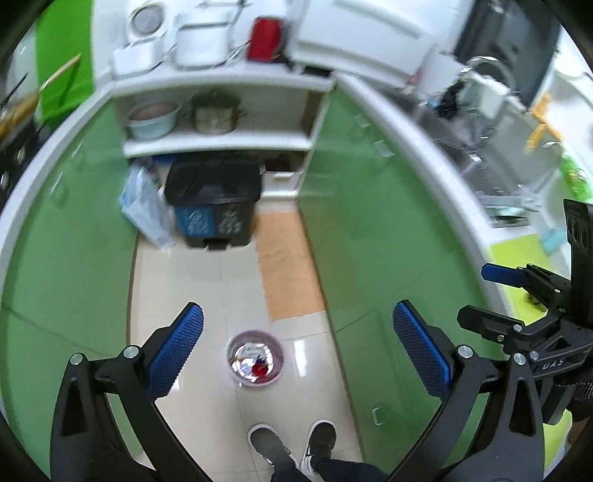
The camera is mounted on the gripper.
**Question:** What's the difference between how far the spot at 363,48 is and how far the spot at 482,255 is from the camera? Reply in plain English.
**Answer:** The spot at 363,48 is 32.4 cm farther back.

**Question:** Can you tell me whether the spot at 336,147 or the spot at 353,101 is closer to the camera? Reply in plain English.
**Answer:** The spot at 353,101 is closer.

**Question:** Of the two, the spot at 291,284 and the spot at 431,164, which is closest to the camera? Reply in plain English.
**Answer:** Looks like the spot at 431,164.

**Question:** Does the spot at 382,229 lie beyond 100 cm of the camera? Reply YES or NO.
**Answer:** NO.

